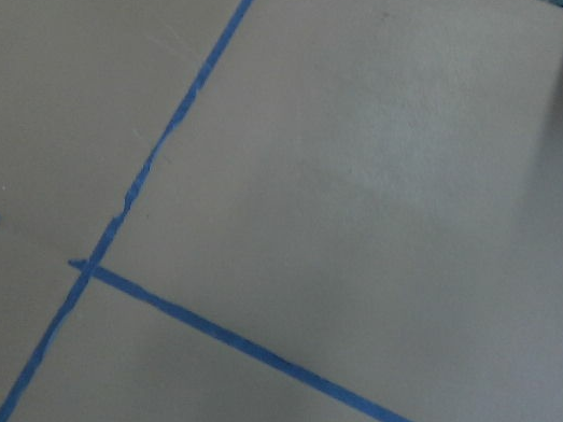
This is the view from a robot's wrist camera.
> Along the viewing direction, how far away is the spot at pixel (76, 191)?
41.8 cm from the camera.
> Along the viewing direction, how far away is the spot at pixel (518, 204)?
42.0 cm from the camera.
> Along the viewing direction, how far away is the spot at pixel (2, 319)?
39.1 cm from the camera.
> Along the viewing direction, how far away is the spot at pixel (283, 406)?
37.8 cm from the camera.
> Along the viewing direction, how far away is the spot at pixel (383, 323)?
39.4 cm from the camera.
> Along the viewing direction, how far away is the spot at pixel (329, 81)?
44.7 cm from the camera.
